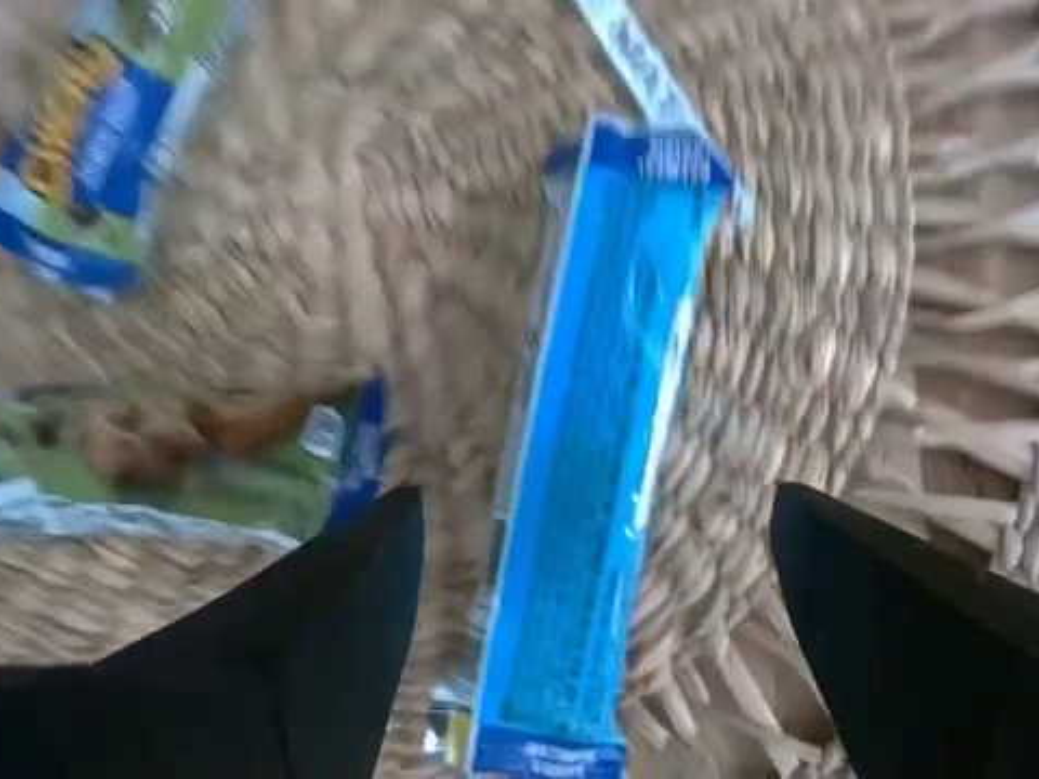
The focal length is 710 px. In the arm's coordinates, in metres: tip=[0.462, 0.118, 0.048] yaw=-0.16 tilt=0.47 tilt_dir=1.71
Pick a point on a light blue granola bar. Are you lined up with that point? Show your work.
Light blue granola bar: pixel (592, 433)
Going straight down, the gripper lands at: (612, 499)
Gap right in the picture ≈ -0.004 m
Gap up in the picture ≈ 0.013 m
Picture right, in the arm's axes = (cos(yaw), sin(yaw)) = (cos(-0.16), sin(-0.16)) = (0.987, -0.159)
Picture up, in the arm's axes = (-sin(yaw), cos(yaw)) = (0.159, 0.987)
Move = gap right · picture right + gap up · picture up = -0.004 · (0.987, -0.159) + 0.013 · (0.159, 0.987) = (-0.002, 0.013) m
New position = tip + move = (0.462, 0.118) + (-0.002, 0.013) = (0.460, 0.131) m
Distance to move = √((-0.002)² + 0.013²) = 0.013 m
Lined up (within 0.02 m)? 0.013 < 0.02, so yes
